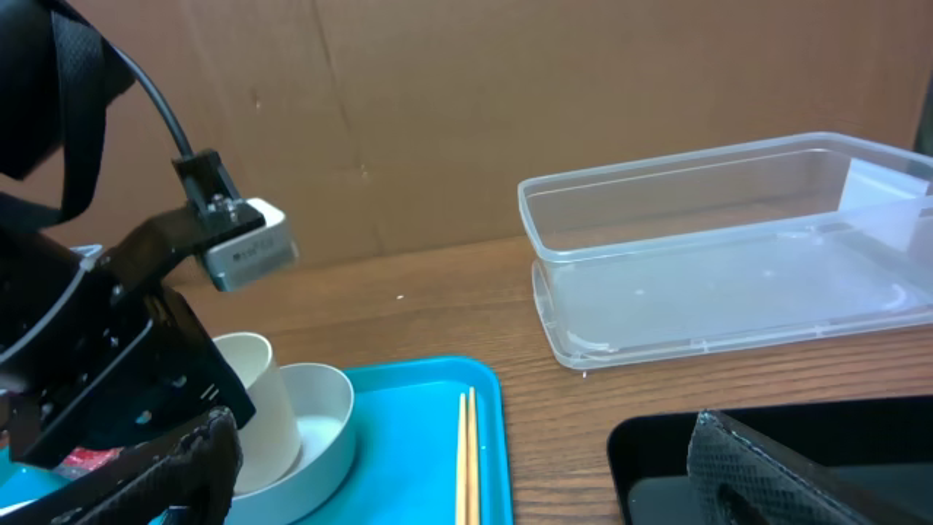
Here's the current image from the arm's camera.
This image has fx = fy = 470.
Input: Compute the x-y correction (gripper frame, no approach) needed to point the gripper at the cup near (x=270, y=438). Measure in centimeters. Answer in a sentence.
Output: I'd say 11.8 centimetres left and 14.6 centimetres down.
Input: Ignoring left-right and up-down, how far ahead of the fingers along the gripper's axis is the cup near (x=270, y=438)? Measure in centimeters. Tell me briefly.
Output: 14.3 centimetres more.
